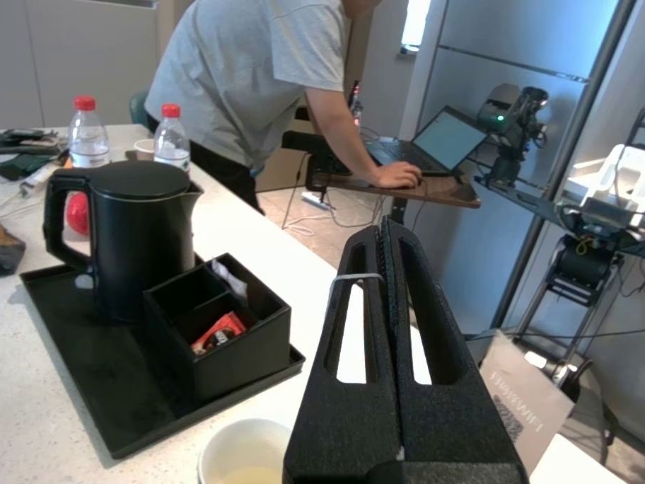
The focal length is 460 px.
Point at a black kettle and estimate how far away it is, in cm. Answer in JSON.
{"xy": [142, 193], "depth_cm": 54.8}
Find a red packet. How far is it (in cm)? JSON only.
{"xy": [227, 327], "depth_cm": 55.0}
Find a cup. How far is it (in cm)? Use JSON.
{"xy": [240, 462], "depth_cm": 39.3}
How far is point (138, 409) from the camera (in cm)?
50.0
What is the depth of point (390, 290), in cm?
10.0
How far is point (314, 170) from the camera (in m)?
1.45
